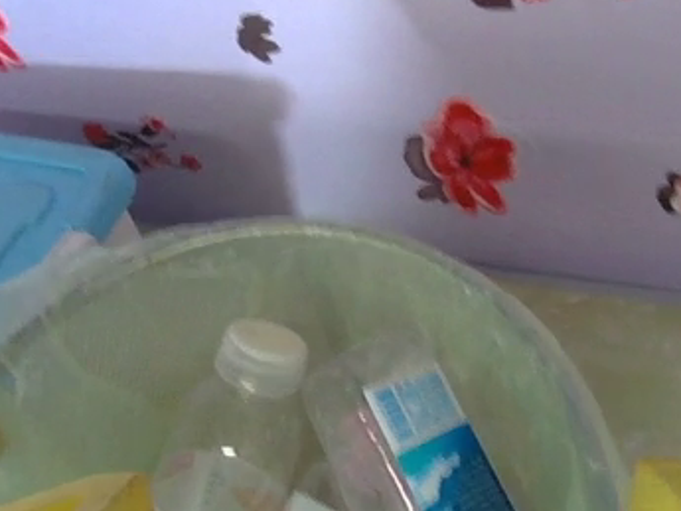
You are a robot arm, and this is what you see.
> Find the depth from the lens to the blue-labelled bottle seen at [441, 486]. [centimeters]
~30.3 cm
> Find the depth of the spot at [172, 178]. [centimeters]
~71.9 cm
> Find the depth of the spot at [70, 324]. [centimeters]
~34.1 cm
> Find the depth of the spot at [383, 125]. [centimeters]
~56.7 cm
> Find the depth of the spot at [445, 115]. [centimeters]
~53.9 cm
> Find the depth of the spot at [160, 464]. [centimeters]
~38.4 cm
